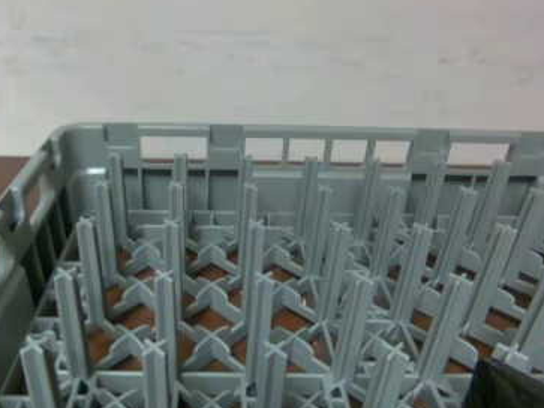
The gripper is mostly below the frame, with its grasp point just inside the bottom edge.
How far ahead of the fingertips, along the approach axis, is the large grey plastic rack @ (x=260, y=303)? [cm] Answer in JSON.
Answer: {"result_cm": 15.4}
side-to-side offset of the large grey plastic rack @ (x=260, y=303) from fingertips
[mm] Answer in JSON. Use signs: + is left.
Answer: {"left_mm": -22}
